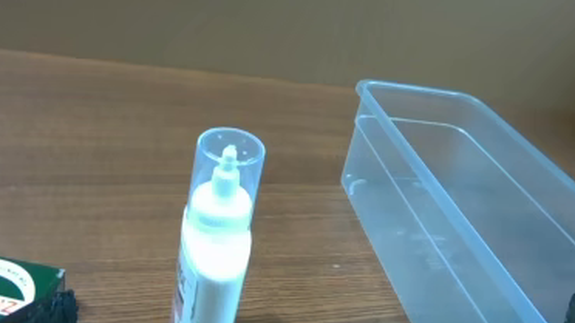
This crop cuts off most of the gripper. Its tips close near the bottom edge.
Relative to the jaws, the side-to-side position of the bottle at <215, 244> is five centimetres left.
To be level with the bottle at <215, 244>, the gripper must still advance ten centimetres.
For alignment with the container at <496, 272>, the direction of travel is right.
The approach-axis offset between the TCP and the container at <496, 272> is thirteen centimetres.
